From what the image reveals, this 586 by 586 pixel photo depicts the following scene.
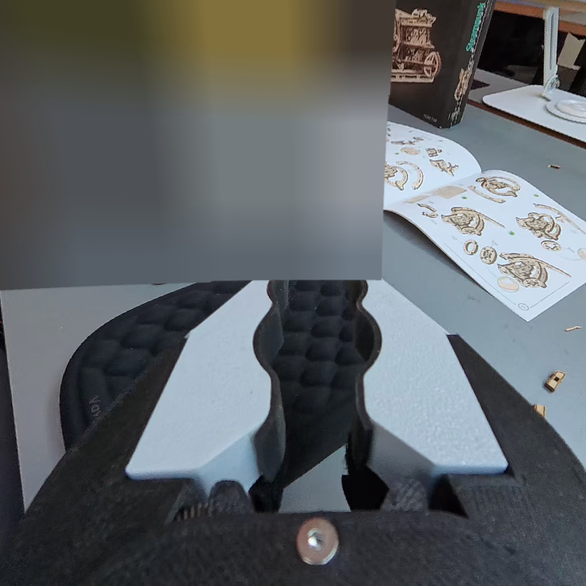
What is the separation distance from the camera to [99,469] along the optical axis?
0.219 ft

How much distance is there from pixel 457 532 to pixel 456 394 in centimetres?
3.1

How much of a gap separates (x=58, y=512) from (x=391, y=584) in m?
0.05

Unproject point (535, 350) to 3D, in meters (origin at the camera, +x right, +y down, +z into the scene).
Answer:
(0.148, 0.035, 0.200)

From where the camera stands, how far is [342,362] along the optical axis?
178 mm

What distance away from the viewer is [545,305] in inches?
8.82

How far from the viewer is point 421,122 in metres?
0.45

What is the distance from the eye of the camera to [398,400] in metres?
0.07

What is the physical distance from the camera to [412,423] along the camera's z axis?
0.07 m

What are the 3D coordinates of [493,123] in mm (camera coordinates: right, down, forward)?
(269, -225, 447)

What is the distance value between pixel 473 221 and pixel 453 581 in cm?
28.4

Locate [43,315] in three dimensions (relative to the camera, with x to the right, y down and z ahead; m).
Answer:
(-0.150, 0.014, 0.231)

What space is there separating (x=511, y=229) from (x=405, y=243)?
8.9 centimetres

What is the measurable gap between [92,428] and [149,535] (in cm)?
3.0

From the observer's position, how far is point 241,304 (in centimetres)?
11.0

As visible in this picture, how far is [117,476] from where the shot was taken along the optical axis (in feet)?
0.21

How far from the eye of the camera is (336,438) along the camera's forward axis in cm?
15.9
